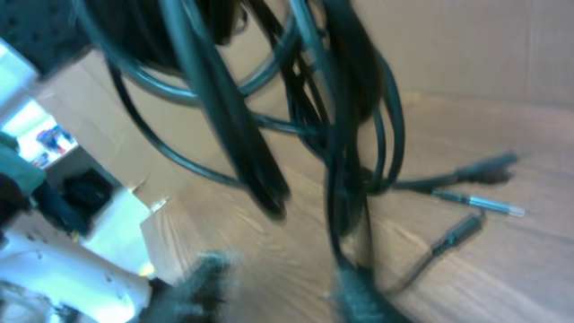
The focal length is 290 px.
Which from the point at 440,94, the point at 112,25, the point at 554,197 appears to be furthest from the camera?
the point at 440,94

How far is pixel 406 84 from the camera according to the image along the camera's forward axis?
79.4 centimetres

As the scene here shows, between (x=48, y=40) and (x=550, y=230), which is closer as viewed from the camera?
(x=48, y=40)

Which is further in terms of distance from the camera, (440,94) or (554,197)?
(440,94)

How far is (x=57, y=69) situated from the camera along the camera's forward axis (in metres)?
0.21

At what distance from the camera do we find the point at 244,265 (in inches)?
24.07

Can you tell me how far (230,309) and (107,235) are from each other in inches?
117.70

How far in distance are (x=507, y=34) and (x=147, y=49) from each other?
0.64 meters

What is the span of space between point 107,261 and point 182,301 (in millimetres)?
402

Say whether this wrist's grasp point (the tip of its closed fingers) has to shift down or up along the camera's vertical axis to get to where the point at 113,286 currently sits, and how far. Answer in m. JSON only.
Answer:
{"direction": "down", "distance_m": 0.131}

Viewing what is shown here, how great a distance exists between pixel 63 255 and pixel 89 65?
2.098 ft

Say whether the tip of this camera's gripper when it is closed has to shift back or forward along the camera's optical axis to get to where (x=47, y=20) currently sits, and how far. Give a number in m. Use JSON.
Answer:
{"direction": "forward", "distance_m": 0.098}

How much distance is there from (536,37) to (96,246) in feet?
11.46

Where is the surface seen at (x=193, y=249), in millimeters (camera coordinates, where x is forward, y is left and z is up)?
(726, 228, -224)

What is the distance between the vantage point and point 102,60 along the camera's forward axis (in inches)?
31.44

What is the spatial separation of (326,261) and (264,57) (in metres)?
0.76

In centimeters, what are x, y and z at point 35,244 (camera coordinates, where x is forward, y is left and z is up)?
(31.8, 27.5, -9.3)

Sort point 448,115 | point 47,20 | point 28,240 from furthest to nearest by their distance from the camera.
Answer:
1. point 448,115
2. point 28,240
3. point 47,20

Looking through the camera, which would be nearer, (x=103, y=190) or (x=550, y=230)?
(x=550, y=230)

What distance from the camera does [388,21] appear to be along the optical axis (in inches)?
27.87

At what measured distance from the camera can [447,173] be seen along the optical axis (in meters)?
0.55

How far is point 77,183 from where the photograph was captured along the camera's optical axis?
3.35 m

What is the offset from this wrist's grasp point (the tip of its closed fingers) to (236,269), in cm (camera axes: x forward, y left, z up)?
(51.7, 10.1, -19.6)

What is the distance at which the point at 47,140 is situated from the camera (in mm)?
3050

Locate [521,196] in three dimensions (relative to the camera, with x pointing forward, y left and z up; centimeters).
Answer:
(45.0, -37.0, -5.7)

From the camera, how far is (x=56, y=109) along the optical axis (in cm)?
78.4

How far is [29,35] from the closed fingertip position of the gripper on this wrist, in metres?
0.23
